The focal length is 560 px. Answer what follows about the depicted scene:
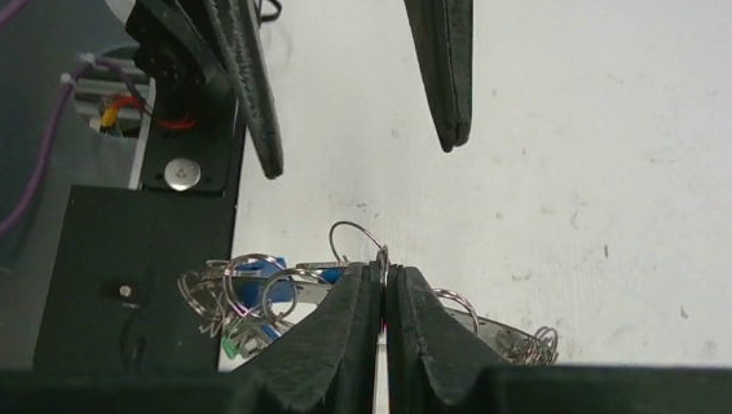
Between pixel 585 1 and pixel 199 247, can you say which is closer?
pixel 199 247

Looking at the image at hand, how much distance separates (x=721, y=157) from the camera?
589 mm

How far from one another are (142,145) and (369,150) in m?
0.20

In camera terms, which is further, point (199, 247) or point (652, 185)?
point (652, 185)

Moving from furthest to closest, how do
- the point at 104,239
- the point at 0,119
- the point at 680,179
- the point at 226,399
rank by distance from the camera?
1. the point at 680,179
2. the point at 0,119
3. the point at 104,239
4. the point at 226,399

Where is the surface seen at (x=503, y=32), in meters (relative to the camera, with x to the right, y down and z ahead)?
(0.152, -0.191, 0.608)

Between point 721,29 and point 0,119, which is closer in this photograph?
point 0,119

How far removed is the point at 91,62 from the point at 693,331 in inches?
23.84

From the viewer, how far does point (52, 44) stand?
1.714 feet

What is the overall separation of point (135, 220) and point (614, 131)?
1.558ft

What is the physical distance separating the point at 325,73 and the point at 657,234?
36.6 cm

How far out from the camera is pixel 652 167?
571mm

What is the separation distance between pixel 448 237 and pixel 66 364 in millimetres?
321

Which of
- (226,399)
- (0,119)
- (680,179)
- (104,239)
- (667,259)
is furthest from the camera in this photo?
(680,179)

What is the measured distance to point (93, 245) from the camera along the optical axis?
0.46 metres

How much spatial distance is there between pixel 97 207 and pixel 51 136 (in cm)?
8.0

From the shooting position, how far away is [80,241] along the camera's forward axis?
1.499 ft

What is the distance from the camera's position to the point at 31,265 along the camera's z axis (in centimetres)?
45.0

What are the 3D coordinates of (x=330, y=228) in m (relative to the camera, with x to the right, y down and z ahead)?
(-0.030, 0.019, 0.497)

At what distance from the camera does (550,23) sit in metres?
0.62

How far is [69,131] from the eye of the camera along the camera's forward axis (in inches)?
19.45

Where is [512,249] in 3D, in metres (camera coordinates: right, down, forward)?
(0.136, 0.039, 0.514)

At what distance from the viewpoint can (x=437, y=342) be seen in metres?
0.09
